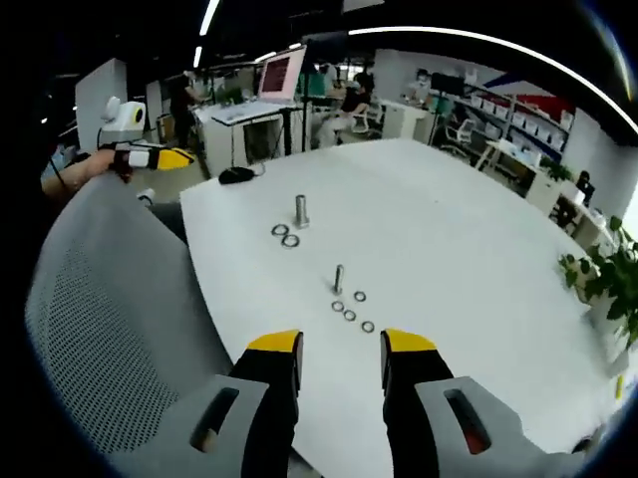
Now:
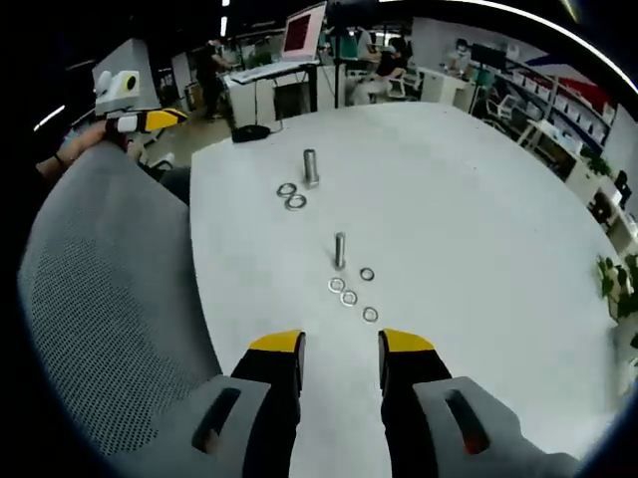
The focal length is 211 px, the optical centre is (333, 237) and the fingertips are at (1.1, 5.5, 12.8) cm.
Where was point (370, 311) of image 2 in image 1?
[368, 324]
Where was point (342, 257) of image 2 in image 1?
[340, 285]
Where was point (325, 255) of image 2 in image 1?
[324, 284]
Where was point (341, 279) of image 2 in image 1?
[340, 302]
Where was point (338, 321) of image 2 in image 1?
[340, 334]
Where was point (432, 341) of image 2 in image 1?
[433, 341]
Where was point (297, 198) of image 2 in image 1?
[291, 238]
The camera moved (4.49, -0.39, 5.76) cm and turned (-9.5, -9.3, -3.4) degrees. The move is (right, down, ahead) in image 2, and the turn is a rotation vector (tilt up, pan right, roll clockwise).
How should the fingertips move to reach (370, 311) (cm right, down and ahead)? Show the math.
In image 1: (368, 324)
Lens distortion: small
Without the rotation = (368, 324) rotated by (9.5, 9.3, 3.4) degrees = (397, 291)
Shift in x = 397 - 370 = 27 px
Pixels from centre = 397 - 333 = 64 px
Depth = (focal length * move right - pixels from centre * move ahead) / shift = (211 * 4.49 - 64 * 5.76) / 27 = (947.39 - 368.64) / 27 = 578.75 / 27 = 21.4 cm
Right of the camera: about 4.0 cm
Down from the camera: about 8.0 cm
From the fingertips = (right, down, depth) - fingertips = (4.0, 8.0, 21.4) - (1.1, 5.5, 12.8) = (2.9, 2.5, 8.6) cm
Would closing now pinch that exact spot? no
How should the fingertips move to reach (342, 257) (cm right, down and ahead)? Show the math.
In image 1: (340, 285)
Lens distortion: small
Without the rotation = (340, 285) rotated by (9.5, 9.3, 3.4) degrees = (372, 251)
Shift in x = 372 - 342 = 30 px
Pixels from centre = 372 - 333 = 39 px
Depth = (focal length * move right - pixels from centre * move ahead) / shift = (211 * 4.49 - 39 * 5.76) / 30 = (947.39 - 224.64) / 30 = 722.75 / 30 = 24.1 cm
Right of the camera = (x - centre x) * depth / focal length = (342 - 333) * 24.1 / 211 = 1.0 cm
Down from the camera = (y - centre y) * depth / focal length = (257 - 237) * 24.1 / 211 = 2.3 cm
From the fingertips = (right, down, depth) - fingertips = (1.0, 2.3, 24.1) - (1.1, 5.5, 12.8) = (-0.1, -3.2, 11.3) cm
Would closing now pinch that exact spot? no
